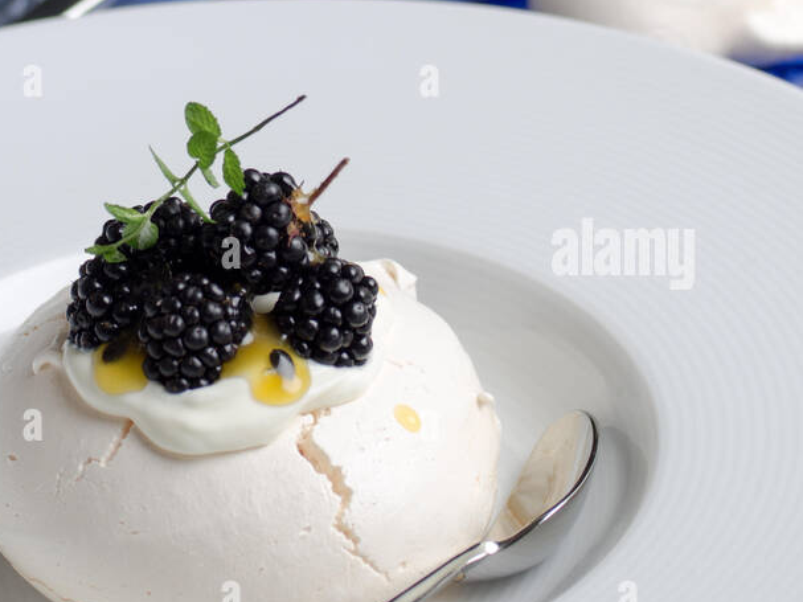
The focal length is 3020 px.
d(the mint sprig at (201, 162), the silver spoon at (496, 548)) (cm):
7
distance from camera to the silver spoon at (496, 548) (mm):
463
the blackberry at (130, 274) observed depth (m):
0.46
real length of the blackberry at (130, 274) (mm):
27
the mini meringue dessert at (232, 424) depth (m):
0.46
